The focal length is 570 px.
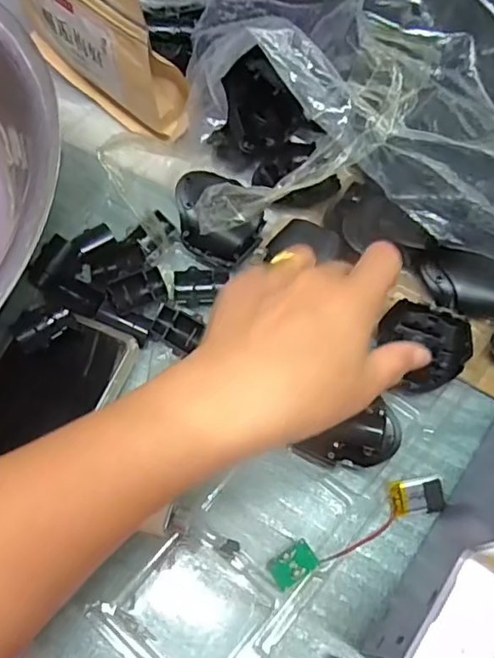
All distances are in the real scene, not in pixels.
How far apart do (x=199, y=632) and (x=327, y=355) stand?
0.553 ft

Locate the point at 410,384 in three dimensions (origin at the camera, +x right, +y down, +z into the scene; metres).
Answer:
(0.099, 0.035, 0.356)

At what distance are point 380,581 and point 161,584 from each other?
12.2 centimetres

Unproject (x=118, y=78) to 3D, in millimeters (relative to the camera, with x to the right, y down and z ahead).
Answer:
(-94, -181, 413)

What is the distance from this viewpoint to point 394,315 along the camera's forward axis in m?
0.373

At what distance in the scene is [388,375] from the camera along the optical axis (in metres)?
0.300

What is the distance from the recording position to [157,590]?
305 mm

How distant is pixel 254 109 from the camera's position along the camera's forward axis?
446 mm

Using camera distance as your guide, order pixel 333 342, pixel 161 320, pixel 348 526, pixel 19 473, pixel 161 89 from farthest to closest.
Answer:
pixel 161 89, pixel 161 320, pixel 348 526, pixel 333 342, pixel 19 473

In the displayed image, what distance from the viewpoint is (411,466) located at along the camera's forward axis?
0.342 metres

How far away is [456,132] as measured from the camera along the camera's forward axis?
14.03 inches

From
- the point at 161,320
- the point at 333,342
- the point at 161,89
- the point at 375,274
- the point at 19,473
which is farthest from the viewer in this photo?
the point at 161,89

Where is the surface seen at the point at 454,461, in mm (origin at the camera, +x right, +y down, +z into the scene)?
(122, 79, 345)

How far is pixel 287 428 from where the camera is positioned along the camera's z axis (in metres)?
0.253

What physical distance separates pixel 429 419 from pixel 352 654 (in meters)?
0.140

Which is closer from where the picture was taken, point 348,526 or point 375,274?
point 375,274

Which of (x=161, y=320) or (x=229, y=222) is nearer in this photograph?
(x=229, y=222)

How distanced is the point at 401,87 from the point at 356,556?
269 mm

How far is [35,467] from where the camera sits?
22.6 centimetres

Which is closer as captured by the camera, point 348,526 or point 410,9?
point 348,526

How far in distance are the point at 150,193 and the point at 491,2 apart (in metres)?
0.246

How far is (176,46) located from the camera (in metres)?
0.431
